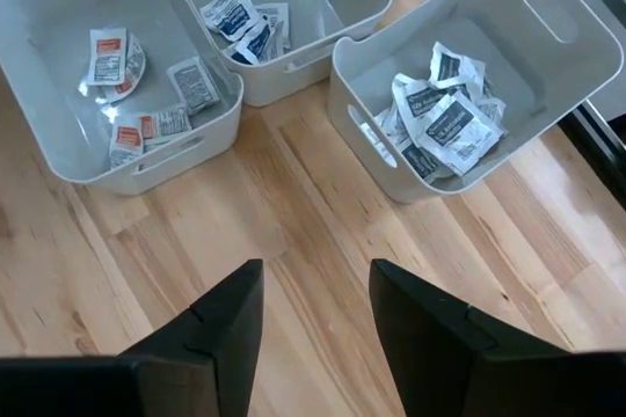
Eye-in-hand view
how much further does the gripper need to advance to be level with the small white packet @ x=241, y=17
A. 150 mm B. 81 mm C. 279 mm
C

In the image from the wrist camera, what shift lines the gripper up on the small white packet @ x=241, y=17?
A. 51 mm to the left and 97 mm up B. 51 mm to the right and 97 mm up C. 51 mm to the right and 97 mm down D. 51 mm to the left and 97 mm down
A

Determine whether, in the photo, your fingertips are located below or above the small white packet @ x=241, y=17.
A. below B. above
A

